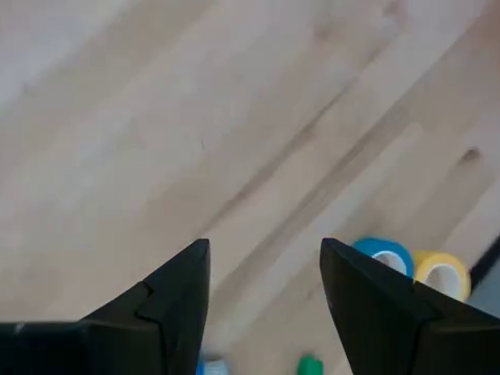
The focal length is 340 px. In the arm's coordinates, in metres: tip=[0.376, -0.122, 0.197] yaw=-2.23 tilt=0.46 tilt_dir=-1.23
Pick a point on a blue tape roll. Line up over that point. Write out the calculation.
Blue tape roll: at (381, 249)
Spot straight below the gripper: (187, 220)
Offset right in the image ≈ 0.174 m
Offset up in the image ≈ -0.028 m
Image right, in the arm's axes = (cos(yaw), sin(yaw)) = (cos(-2.23), sin(-2.23)) = (-0.612, -0.790)
Image up, in the arm's axes = (-sin(yaw), cos(yaw)) = (0.790, -0.612)
Move = offset right × image right + offset up × image up = 0.174 × (-0.612, -0.790) + (-0.028) × (0.790, -0.612) = (-0.129, -0.120) m
Target = tip + move = (0.376, -0.122) + (-0.129, -0.120) = (0.247, -0.242) m
Distance to move = √((-0.129)² + (-0.120)²) = 0.176 m
Lined up before moving (within 0.02 m)? 0.176 ≥ 0.02, so no
